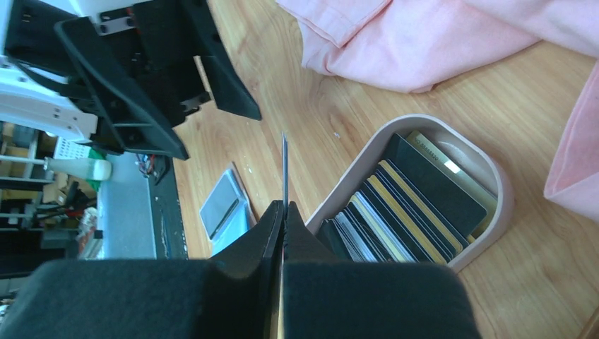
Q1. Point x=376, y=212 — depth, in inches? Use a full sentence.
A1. From the lens, point x=376, y=212 is about 9.4 in away.

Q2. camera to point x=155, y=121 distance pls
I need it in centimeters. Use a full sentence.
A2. Point x=155, y=121 is at a depth of 20.8 cm.

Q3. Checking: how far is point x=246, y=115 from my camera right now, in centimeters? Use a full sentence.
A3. Seen from the camera, point x=246, y=115 lies at a depth of 25.7 cm.

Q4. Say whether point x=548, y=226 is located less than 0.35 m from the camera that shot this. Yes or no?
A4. Yes.

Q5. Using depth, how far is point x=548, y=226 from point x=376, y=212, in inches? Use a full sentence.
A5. Point x=548, y=226 and point x=376, y=212 are 4.2 in apart.

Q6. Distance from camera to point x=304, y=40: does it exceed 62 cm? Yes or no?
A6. No.

